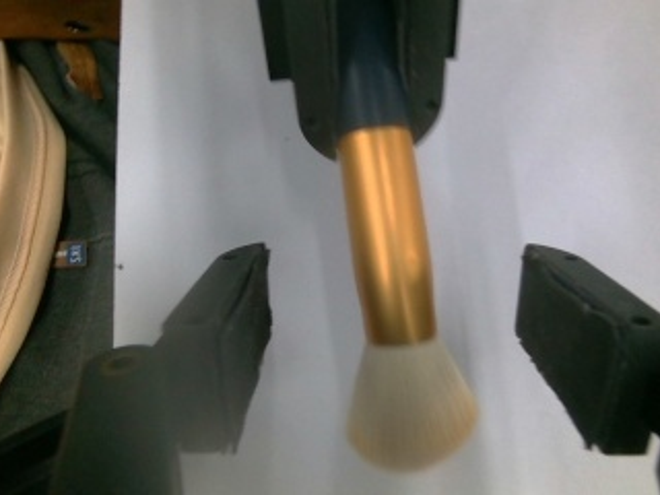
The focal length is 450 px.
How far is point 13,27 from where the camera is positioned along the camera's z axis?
0.869 ft

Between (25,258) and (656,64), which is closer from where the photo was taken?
(656,64)

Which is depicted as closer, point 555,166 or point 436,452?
point 436,452

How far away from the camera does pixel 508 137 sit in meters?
0.15

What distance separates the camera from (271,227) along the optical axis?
16.1cm

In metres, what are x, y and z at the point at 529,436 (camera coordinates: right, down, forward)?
(0.064, 0.061, 0.141)

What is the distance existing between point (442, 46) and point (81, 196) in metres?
0.22

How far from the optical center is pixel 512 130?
152 millimetres

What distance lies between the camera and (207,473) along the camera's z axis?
0.511 feet

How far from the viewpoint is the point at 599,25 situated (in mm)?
151

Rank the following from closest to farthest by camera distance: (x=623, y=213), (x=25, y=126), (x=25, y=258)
(x=623, y=213) < (x=25, y=258) < (x=25, y=126)

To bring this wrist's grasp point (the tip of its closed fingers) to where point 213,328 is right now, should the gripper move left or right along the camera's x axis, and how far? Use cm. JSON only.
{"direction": "left", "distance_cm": 3.3}

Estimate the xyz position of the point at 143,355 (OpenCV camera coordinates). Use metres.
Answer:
(-0.029, 0.017, 0.070)

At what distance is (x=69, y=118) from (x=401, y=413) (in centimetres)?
25.3

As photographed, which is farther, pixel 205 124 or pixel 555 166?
pixel 205 124

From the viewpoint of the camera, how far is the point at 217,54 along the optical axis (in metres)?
0.17

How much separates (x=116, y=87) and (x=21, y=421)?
18.5cm

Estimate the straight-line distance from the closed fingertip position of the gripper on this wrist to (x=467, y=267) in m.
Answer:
0.05

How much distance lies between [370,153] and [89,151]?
0.22m

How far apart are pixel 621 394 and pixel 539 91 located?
122 mm

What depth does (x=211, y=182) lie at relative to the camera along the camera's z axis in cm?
16.7

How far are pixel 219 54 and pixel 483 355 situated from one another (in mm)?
146

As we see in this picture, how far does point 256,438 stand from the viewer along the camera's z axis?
154 millimetres

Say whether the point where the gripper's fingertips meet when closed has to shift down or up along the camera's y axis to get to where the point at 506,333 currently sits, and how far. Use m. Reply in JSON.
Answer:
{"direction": "down", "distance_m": 0.022}

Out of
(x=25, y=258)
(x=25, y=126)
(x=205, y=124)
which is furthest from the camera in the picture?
(x=25, y=126)

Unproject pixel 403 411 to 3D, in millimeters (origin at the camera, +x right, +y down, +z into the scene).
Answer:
(15, 34, 93)

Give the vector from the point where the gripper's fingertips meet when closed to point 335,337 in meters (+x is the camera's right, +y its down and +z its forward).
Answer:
(-0.013, 0.024, 0.042)
